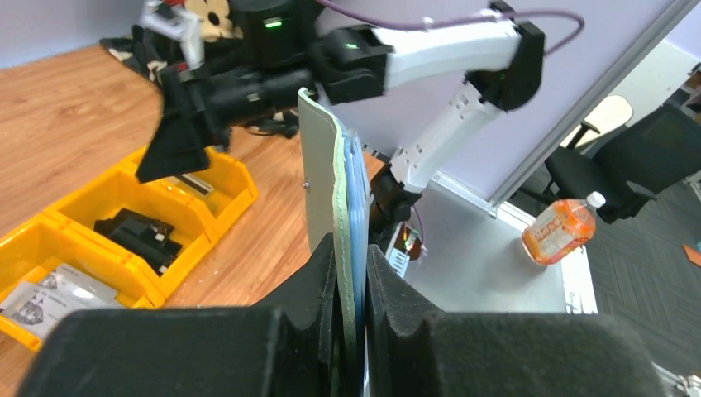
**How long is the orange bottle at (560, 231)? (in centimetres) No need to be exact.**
20 centimeters.

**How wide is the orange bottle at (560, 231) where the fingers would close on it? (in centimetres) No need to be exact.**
11 centimeters.

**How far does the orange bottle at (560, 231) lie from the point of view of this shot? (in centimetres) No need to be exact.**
78 centimeters.

